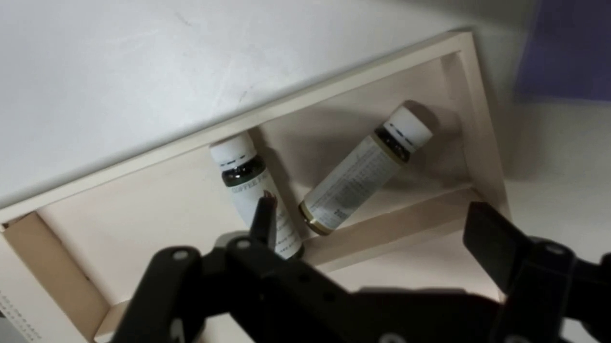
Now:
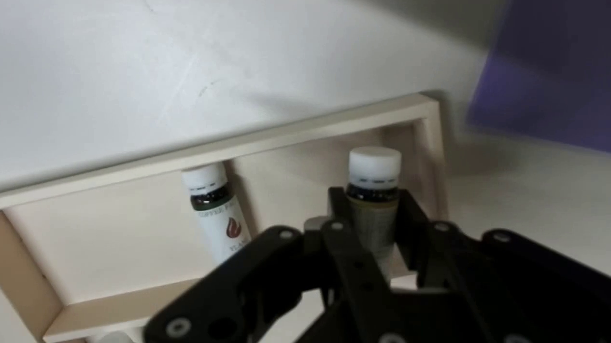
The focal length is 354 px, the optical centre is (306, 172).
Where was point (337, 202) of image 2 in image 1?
on the gripper
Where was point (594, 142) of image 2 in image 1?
out of view
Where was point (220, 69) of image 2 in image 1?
[258, 71]
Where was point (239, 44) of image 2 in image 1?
[274, 44]
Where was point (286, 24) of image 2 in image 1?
[318, 18]
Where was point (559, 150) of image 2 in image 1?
out of view
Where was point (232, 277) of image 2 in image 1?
on the gripper
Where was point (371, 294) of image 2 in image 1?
on the gripper
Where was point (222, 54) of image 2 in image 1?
[259, 57]
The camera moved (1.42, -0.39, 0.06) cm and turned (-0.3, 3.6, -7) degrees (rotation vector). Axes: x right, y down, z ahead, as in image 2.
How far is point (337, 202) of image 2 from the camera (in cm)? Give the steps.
Match in image 1: it moves with the camera, so can't triangulate
Depth by eye ≈ 15.0 cm
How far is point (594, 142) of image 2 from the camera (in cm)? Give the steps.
Match in image 1: out of view, so can't triangulate
Depth by eye ≈ 20.0 cm
